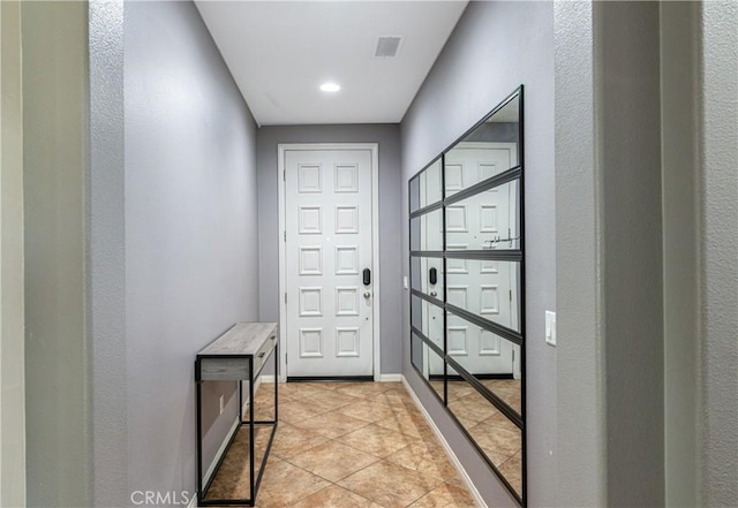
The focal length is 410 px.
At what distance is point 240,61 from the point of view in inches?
110

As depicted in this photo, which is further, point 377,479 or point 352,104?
point 352,104

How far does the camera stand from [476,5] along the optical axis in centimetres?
206

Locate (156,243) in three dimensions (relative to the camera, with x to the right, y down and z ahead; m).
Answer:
(-0.86, -0.04, 1.66)

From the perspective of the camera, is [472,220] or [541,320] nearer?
[541,320]

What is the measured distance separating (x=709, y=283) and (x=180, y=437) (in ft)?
6.81

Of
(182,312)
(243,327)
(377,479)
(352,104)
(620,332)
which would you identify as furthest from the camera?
(352,104)

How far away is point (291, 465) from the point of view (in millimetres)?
2531

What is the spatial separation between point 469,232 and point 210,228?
1515 millimetres

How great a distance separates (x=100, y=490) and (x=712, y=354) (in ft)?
4.65

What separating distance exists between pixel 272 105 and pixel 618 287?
11.1 ft

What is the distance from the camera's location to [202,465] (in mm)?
2207

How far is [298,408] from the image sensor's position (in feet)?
11.6

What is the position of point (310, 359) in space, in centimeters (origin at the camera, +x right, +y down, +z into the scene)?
(-61, 111, 429)

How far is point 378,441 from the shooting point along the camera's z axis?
9.39ft

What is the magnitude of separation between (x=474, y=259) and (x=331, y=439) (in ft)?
5.66

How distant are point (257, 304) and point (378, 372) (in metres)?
1.43

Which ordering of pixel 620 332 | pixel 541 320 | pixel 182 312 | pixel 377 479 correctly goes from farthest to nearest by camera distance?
1. pixel 377 479
2. pixel 182 312
3. pixel 541 320
4. pixel 620 332

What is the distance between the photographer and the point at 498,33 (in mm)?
1806

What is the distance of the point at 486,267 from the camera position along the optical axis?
1939 mm

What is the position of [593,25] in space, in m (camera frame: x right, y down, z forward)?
(0.52, -0.53, 0.94)

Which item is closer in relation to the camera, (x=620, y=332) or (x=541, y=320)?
(x=620, y=332)

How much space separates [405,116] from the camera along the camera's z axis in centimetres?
396
